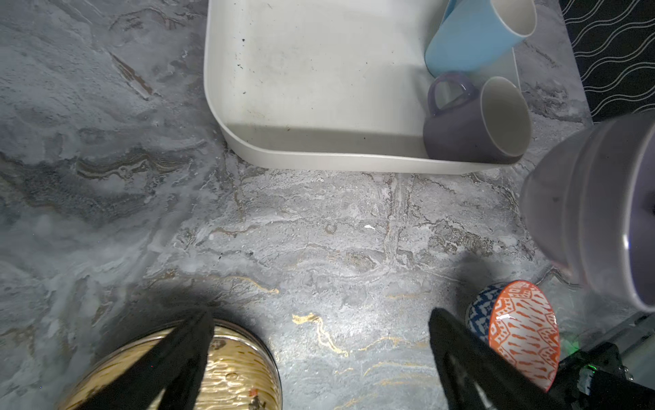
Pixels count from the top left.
1. Select whichever is farther from the gripper's fingertips, the light-blue mug at <483, 27> or the lavender mug at <481, 128>.
a) the lavender mug
b) the light-blue mug
b)
2. which way from the patterned bowl at <510, 316> are the jaws in the image, right or left?
a) right
b) left
b)
3. Determine whether the patterned bowl at <510, 316> is down or up from the lavender mug at <481, 128> in the image.
a) up
b) down
b)
